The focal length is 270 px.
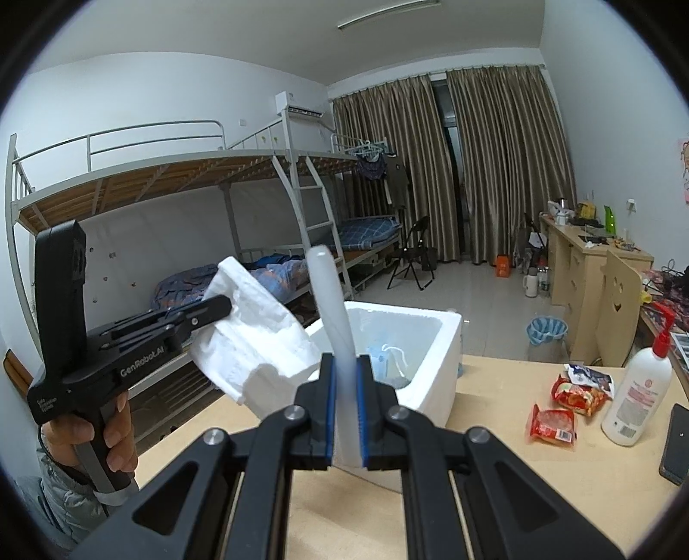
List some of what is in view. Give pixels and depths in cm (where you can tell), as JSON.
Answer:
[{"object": "translucent white strip", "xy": [330, 293], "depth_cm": 11.7}, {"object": "blue face mask", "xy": [386, 356], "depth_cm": 32.5}, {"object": "foam box", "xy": [435, 358], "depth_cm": 21.9}, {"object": "white pump bottle", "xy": [637, 388]}, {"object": "dark phone", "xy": [678, 444]}]

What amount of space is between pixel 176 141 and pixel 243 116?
829 mm

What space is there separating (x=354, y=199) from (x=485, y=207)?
1837mm

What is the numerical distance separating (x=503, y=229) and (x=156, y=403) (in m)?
3.735

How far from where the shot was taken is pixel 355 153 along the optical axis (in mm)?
2572

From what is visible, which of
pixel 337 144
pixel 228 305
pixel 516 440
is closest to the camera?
pixel 228 305

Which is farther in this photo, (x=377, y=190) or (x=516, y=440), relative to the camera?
(x=377, y=190)

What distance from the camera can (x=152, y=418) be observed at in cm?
116.0

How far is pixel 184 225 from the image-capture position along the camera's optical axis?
1.898 metres

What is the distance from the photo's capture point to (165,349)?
0.406ft

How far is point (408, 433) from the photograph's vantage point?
0.217ft

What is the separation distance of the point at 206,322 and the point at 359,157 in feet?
8.692

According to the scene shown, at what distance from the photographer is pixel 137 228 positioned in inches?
60.76

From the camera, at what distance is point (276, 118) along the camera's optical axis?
2.544 m

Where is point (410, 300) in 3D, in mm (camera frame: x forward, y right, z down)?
(2395, 608, 68)

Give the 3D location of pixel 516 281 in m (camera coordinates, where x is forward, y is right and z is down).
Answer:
(2.371, 1.822, -0.131)

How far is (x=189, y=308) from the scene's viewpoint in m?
0.166
